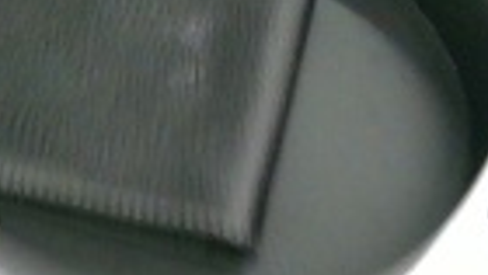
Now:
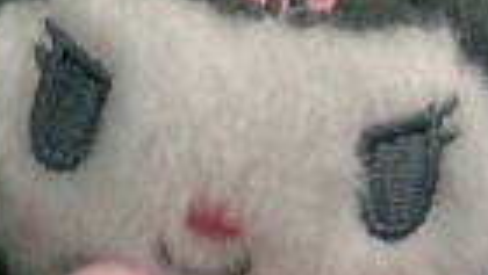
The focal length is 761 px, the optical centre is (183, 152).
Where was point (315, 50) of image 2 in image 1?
out of view
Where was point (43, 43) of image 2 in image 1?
out of view
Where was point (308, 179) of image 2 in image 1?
out of view
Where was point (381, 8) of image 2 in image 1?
out of view
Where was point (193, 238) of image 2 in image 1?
out of view
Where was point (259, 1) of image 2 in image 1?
out of view
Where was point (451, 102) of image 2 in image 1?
out of view
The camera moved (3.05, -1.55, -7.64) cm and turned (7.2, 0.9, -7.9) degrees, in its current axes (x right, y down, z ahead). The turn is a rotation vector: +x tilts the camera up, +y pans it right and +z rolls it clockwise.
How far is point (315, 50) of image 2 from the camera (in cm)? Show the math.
Match in image 1: out of view, so can't triangulate
Depth ~ 7.5 cm
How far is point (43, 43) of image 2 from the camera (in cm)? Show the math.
Match in image 1: out of view, so can't triangulate
Depth ~ 8.0 cm
